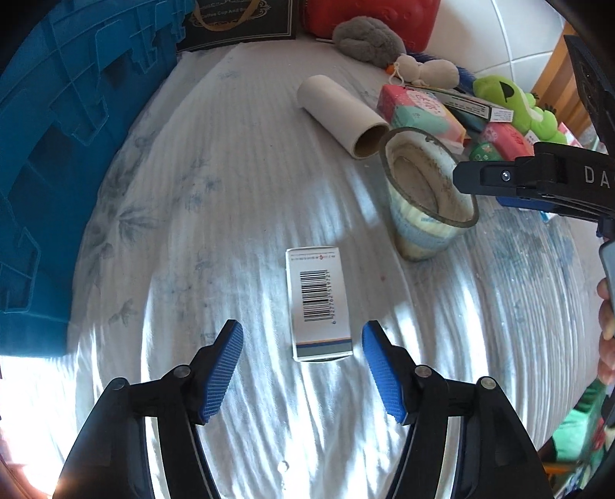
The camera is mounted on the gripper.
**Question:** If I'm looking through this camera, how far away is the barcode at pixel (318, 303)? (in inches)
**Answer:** 4.7

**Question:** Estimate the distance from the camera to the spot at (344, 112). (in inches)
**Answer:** 6.9

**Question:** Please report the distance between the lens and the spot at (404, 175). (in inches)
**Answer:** 7.6

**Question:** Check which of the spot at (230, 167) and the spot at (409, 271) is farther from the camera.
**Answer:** spot at (230, 167)

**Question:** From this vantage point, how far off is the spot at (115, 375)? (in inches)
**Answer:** 4.4

